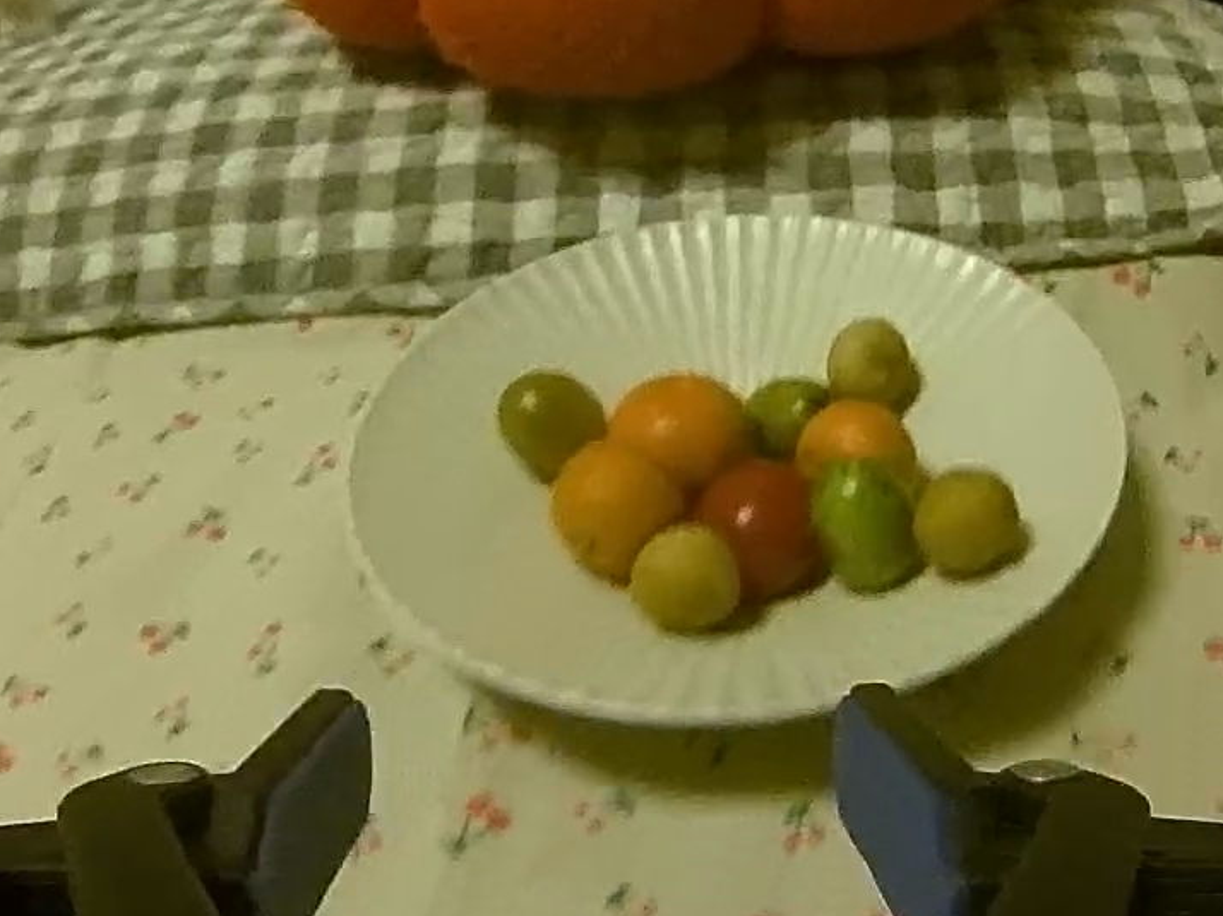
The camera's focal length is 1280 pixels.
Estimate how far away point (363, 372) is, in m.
0.455
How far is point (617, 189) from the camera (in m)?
0.465
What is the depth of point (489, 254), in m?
0.465
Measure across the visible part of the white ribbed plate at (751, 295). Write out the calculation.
True size ≈ 20.8 cm
Opposite edges: (350, 470), (1122, 470)
Size in pixels = 1122 - 350 = 772 px
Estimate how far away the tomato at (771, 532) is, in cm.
33.6
